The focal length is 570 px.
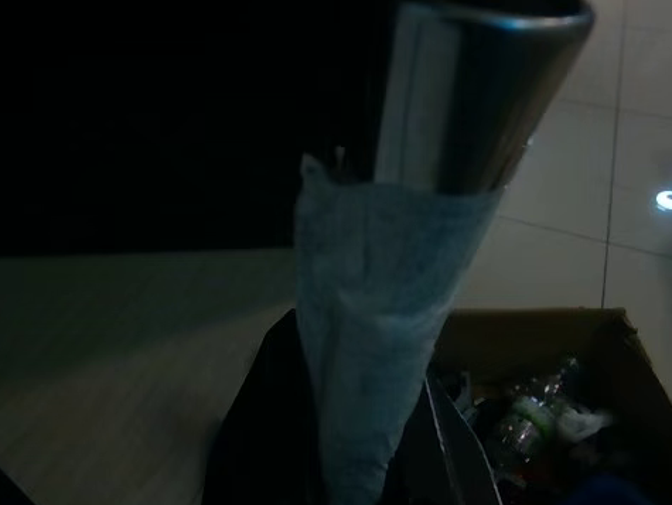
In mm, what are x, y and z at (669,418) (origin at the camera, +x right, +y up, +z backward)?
(404, -201, -697)

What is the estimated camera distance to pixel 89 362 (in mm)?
904

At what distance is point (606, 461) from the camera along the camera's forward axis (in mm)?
703

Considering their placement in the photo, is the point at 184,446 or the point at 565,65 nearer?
the point at 565,65

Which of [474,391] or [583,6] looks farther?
[474,391]

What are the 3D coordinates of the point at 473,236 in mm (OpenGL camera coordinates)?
(16, 2, -66)

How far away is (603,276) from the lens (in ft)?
3.472

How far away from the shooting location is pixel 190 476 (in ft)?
2.612

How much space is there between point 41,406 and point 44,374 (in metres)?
0.060

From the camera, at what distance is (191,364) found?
91.6 cm

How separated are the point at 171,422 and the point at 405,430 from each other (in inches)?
33.48

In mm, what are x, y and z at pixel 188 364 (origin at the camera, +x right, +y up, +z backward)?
(-246, -186, -915)

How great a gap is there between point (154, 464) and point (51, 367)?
0.845ft

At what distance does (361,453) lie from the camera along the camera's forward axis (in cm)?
6.3

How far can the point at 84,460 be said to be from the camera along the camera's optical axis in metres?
0.799

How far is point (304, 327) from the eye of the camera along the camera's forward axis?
64 millimetres

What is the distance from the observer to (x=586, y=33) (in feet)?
0.231

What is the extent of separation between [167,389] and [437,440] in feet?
2.885

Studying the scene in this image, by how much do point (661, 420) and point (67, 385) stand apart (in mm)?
853

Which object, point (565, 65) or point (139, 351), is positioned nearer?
point (565, 65)

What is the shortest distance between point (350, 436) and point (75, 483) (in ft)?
2.857
